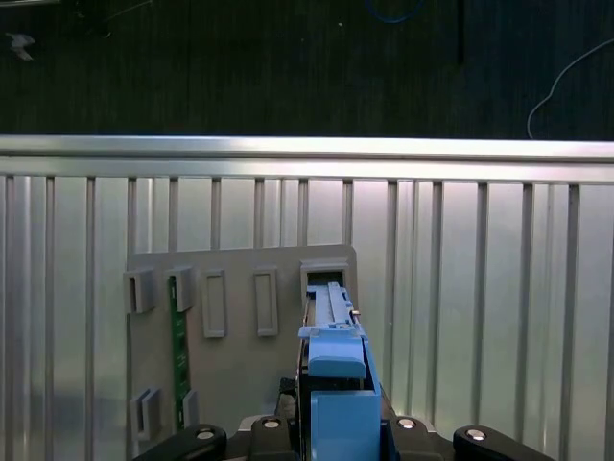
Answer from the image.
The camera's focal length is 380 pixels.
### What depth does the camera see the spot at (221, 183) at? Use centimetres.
34.5 centimetres.

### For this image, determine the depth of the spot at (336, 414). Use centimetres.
11.1 centimetres.

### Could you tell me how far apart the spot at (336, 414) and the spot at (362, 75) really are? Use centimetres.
120.2 centimetres.

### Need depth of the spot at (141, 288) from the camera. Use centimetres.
32.0 centimetres.

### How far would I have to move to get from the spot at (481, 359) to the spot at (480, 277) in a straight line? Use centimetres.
7.5 centimetres.

